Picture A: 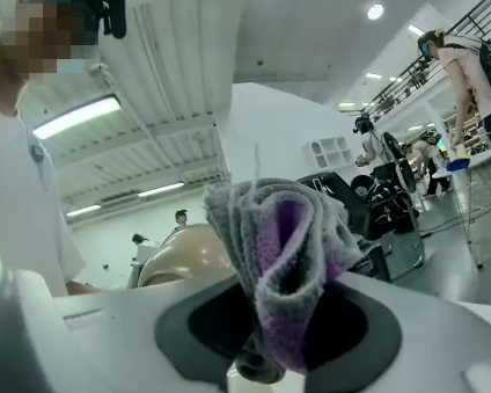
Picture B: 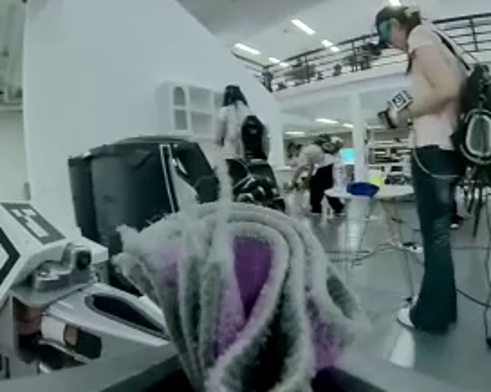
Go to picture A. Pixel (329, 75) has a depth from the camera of 632 cm.
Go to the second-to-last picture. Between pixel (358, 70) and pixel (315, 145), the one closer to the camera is pixel (315, 145).
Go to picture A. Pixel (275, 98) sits 351 cm from the camera.
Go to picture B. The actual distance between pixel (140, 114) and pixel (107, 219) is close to 177 cm.
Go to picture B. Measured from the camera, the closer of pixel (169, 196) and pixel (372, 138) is pixel (169, 196).
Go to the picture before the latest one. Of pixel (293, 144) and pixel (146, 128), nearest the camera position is pixel (146, 128).
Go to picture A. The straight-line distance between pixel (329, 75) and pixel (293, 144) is 608 cm.
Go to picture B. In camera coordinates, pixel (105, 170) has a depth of 167 cm.
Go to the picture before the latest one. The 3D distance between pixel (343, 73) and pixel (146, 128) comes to 790 cm.
